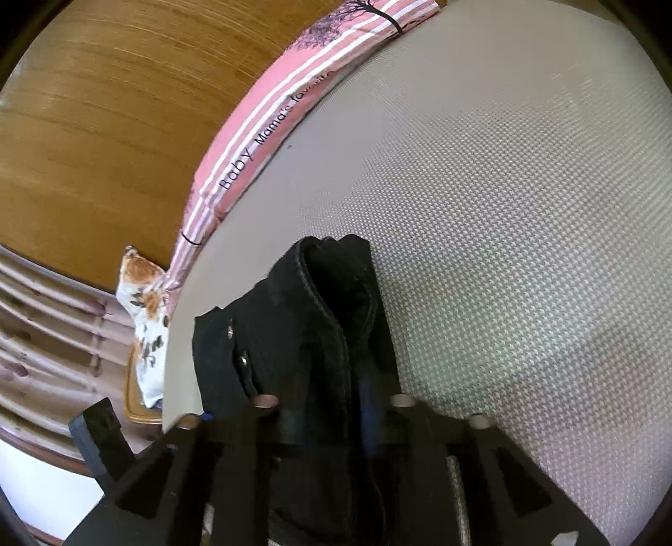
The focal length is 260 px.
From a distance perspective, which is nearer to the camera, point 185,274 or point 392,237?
point 392,237

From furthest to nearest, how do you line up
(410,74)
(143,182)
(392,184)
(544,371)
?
1. (143,182)
2. (410,74)
3. (392,184)
4. (544,371)

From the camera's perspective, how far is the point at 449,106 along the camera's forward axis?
147mm

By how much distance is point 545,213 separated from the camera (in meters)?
0.088

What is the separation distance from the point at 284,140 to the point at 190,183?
1.284 feet

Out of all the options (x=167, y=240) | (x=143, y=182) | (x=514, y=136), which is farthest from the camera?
(x=167, y=240)

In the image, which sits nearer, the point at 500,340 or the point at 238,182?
the point at 500,340

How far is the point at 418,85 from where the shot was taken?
7.06 inches

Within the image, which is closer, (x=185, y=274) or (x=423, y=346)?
(x=423, y=346)

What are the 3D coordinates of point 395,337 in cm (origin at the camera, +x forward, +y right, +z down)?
(13.5, 3.3, 2.9)

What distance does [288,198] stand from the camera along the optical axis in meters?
0.290

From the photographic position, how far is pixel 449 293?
119 mm

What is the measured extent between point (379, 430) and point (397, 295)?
8.7cm

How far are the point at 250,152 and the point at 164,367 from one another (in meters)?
0.749

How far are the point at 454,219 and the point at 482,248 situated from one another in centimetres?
2.5

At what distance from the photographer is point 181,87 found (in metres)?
0.368

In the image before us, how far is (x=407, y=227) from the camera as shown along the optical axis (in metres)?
0.151

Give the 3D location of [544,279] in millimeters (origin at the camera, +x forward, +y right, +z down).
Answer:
(84, 90, -2)

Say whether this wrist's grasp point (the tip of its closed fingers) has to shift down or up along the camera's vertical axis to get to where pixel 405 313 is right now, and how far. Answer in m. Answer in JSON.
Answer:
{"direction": "up", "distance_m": 0.021}

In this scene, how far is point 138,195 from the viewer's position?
1.923ft

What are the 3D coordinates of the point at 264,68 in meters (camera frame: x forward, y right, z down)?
(0.381, -0.143, -0.447)

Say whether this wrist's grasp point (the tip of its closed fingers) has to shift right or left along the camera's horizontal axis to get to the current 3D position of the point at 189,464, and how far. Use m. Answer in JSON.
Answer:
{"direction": "left", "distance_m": 0.040}

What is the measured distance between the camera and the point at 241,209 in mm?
423

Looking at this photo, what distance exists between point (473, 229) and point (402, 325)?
0.063 m

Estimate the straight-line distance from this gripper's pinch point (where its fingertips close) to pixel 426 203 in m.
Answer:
0.103

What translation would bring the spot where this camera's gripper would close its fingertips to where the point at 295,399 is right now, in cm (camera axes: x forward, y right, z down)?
(-5.0, -1.4, 0.1)

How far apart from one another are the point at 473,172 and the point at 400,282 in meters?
0.079
